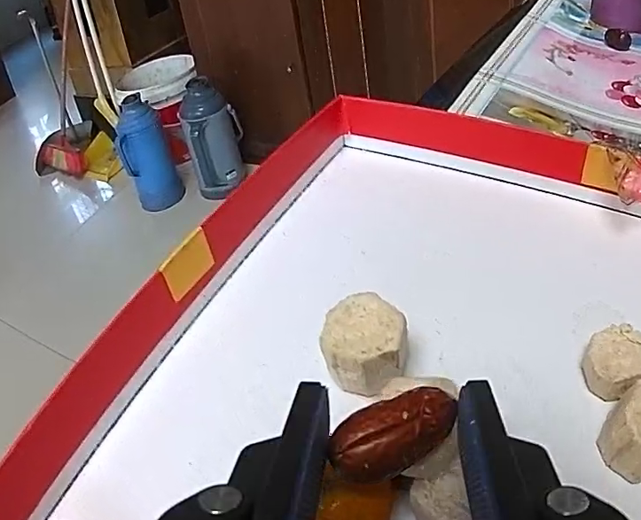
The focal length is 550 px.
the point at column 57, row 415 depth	15 cm
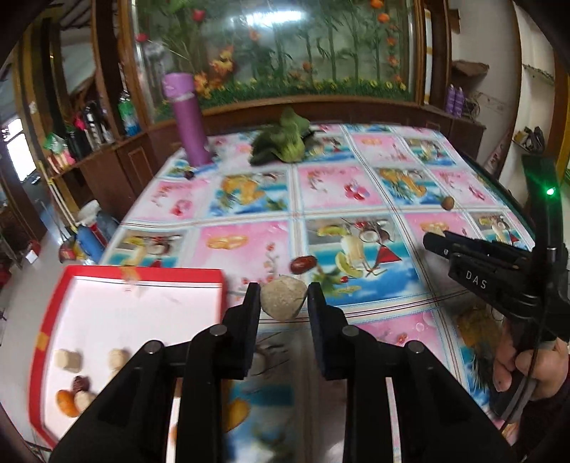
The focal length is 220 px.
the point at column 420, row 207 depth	29 cm
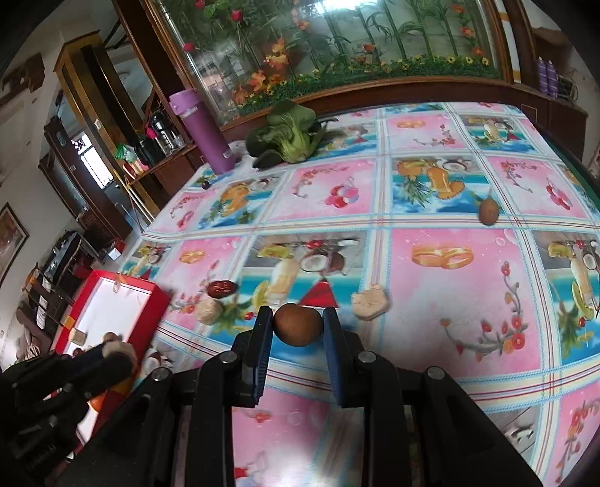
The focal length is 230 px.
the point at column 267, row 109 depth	109 cm
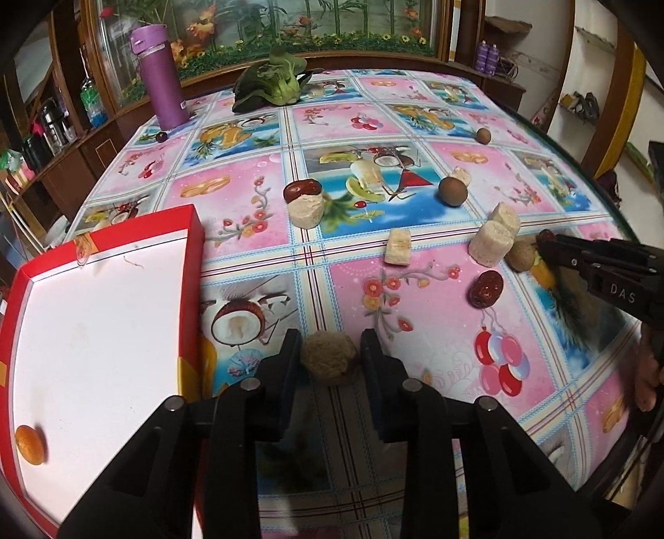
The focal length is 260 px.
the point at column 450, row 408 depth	7 cm
